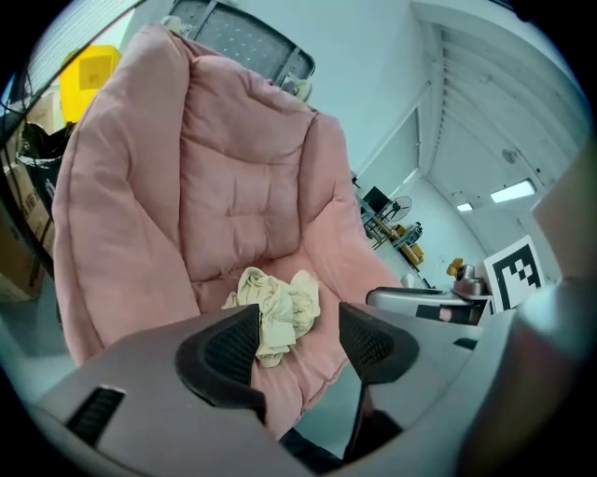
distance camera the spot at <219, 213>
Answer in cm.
About 31.1 centimetres from the camera.
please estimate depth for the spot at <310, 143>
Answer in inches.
It's about 17.1 inches away.
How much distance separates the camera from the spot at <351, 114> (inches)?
Approximately 39.9 inches.
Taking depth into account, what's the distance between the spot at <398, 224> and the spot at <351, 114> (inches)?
183.0 inches
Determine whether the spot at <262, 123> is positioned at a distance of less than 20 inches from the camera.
yes
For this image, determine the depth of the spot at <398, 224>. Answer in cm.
That's 444.2 centimetres.
